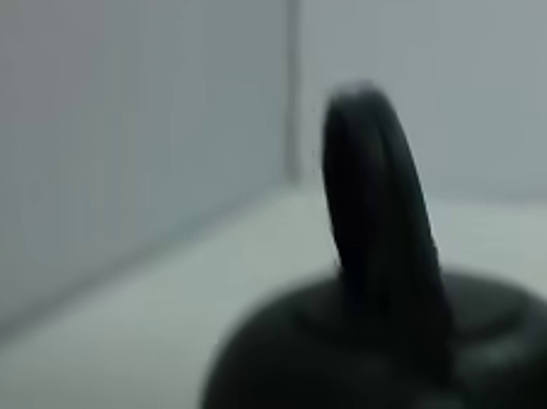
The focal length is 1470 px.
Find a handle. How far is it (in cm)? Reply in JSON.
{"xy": [393, 279], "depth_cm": 41.0}
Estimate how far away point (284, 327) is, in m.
0.449
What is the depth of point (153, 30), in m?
0.774
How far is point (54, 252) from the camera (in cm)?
72.9
